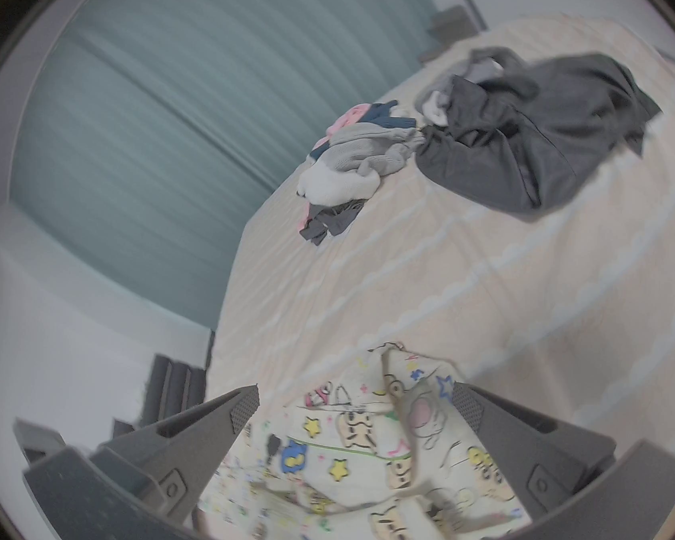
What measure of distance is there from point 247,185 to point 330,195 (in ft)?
3.947

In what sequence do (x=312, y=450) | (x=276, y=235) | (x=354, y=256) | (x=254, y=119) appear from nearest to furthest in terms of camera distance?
(x=312, y=450)
(x=354, y=256)
(x=276, y=235)
(x=254, y=119)

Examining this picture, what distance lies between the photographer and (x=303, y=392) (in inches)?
9.91

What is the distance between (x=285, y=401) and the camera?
26.5 centimetres

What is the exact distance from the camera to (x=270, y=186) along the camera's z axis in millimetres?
1357

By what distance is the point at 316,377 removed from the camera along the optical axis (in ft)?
0.830

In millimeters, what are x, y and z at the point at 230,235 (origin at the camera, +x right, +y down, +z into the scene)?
(-828, -277, 1518)

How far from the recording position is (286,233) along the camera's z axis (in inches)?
24.20

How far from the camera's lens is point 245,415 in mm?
75

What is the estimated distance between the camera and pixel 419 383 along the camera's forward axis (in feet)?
0.514

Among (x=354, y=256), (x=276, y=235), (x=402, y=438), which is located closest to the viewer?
(x=402, y=438)

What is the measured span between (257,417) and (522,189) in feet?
1.591

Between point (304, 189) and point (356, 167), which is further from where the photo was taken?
point (304, 189)

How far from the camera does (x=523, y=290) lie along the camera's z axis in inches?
5.47

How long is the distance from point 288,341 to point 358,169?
32.8cm

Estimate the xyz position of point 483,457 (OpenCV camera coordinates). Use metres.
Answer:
(0.106, 0.136, 0.095)

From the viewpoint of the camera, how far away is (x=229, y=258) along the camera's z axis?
1637 mm

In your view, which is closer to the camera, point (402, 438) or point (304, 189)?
point (402, 438)

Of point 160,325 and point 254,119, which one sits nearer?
point 254,119

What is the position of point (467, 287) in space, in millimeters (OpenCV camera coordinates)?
(126, 15, 179)

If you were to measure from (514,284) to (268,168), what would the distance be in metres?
1.459

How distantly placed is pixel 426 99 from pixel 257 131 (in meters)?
1.143

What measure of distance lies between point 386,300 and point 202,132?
1.481 meters
